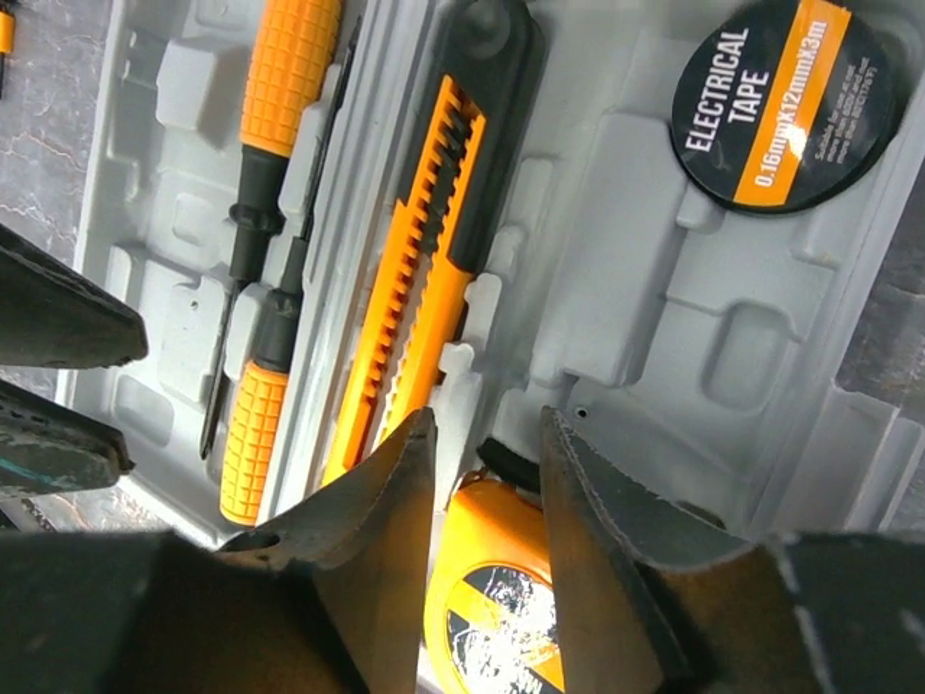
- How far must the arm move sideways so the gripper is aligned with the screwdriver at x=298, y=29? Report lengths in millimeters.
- Around 56 millimeters left.
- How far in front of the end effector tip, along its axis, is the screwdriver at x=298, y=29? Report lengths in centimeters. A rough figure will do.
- 11 centimeters from the fingertips.
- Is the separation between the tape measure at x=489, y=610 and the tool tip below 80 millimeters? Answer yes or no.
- yes
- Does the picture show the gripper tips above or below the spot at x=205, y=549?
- In the picture, the gripper tips are above the spot at x=205, y=549.
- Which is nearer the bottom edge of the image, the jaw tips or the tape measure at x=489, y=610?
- The tape measure at x=489, y=610 is closer to the bottom edge than the jaw tips.
